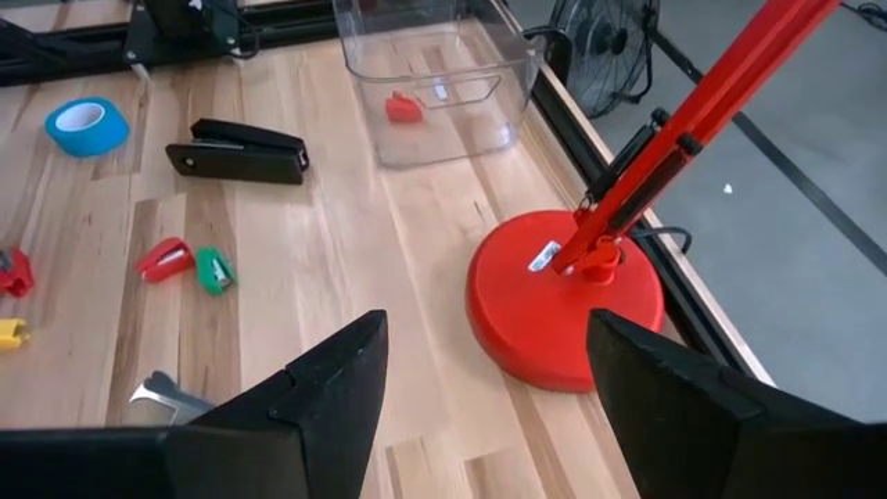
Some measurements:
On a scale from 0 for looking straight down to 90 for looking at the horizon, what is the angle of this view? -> About 35°.
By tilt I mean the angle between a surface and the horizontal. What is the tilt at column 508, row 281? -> About 2°.
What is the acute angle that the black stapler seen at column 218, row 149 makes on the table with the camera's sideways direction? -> About 6°.
